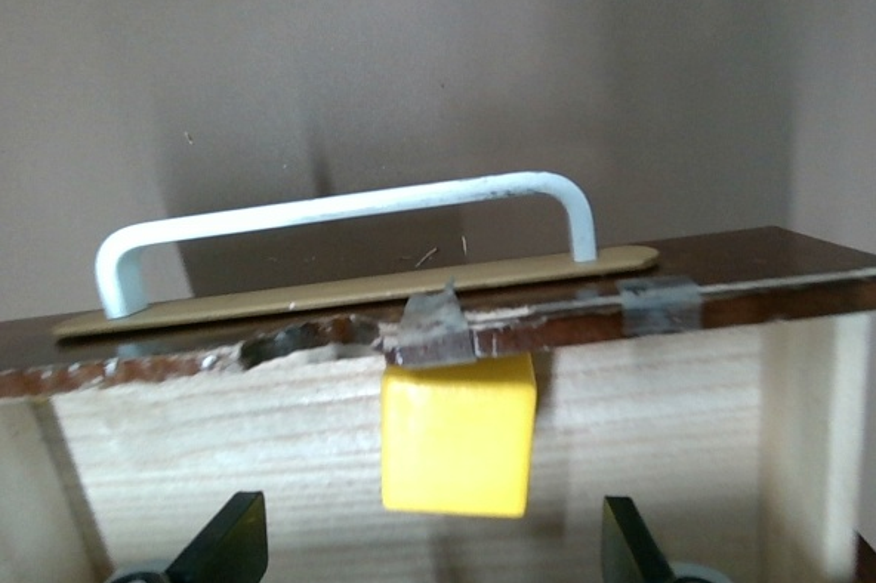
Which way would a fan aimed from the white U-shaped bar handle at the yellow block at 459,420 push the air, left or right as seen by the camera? right
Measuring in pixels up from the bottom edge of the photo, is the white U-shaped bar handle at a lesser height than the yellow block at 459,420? no
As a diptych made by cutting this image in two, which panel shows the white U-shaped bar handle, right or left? left
